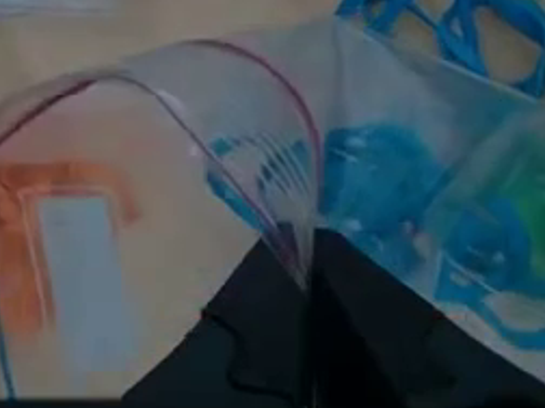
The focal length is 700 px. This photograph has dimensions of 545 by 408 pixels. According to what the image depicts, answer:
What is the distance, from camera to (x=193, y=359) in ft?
0.217

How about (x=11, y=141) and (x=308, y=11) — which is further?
(x=11, y=141)

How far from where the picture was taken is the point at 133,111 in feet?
1.112

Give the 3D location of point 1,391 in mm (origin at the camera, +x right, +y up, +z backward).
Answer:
(-137, -94, -355)

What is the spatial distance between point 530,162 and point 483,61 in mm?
50

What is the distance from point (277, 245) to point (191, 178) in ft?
0.760

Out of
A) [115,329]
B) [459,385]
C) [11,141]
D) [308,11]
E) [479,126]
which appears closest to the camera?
[459,385]

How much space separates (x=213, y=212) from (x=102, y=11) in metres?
0.123

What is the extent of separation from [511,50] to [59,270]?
230mm

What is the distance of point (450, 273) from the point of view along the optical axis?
0.243 meters

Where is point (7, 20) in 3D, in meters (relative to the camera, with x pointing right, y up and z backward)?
(-0.148, 0.102, -0.377)

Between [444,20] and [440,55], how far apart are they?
14mm

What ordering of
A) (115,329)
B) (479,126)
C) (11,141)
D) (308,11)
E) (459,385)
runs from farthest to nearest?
(11,141)
(115,329)
(308,11)
(479,126)
(459,385)

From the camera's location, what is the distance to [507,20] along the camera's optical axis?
27.6 centimetres

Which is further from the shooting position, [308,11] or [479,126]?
[308,11]

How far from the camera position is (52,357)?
13.55 inches

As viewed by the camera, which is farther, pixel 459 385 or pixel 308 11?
pixel 308 11

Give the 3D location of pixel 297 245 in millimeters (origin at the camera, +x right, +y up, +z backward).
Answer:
(3, -5, -97)

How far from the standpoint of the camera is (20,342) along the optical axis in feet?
1.153

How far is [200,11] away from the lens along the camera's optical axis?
1.083 ft

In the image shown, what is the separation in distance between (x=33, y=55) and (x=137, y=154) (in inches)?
3.56

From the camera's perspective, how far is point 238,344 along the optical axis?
0.069m

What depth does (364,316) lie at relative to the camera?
0.247ft
